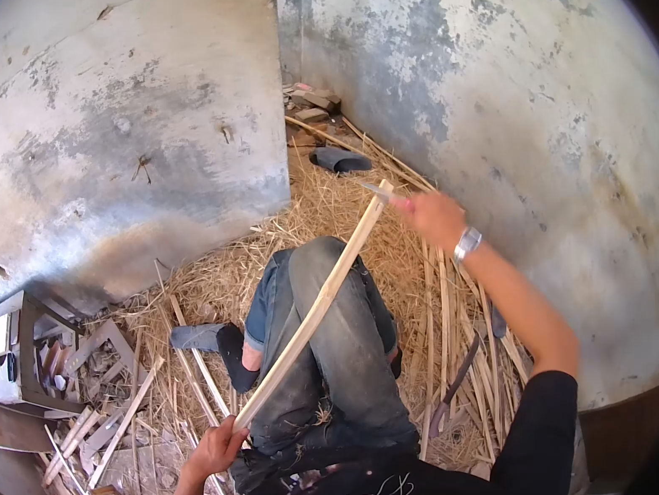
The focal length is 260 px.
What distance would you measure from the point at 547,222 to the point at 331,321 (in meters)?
0.825

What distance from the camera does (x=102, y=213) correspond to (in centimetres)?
55.7

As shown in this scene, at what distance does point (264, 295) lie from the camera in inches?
22.31

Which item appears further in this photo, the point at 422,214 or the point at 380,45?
the point at 380,45

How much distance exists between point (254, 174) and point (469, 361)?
101.4 centimetres

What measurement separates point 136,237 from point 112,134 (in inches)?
15.91

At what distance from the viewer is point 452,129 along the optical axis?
944mm

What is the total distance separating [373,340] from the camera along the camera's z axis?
0.437 meters

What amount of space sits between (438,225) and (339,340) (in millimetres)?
254

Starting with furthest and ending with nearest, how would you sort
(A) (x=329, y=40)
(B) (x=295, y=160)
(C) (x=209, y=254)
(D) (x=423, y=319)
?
(A) (x=329, y=40), (B) (x=295, y=160), (C) (x=209, y=254), (D) (x=423, y=319)

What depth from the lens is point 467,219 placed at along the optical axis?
1.078 meters

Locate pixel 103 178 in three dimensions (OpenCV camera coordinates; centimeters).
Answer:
(-61.1, -19.1, 48.8)

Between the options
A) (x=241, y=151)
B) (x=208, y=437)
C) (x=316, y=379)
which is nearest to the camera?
(x=208, y=437)

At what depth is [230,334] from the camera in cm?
78.8

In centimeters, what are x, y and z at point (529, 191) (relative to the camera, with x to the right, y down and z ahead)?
(72.4, -19.6, 71.0)

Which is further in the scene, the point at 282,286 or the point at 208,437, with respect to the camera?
the point at 282,286

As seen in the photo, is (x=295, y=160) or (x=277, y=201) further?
(x=295, y=160)

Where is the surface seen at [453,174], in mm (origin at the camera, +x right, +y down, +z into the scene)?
(569, -327, 1058)

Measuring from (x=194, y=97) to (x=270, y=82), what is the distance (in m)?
0.202

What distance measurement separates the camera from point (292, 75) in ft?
6.266

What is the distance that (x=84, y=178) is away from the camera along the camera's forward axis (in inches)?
17.52

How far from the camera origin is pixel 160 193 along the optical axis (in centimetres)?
66.4

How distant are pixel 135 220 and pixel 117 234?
9.1 centimetres
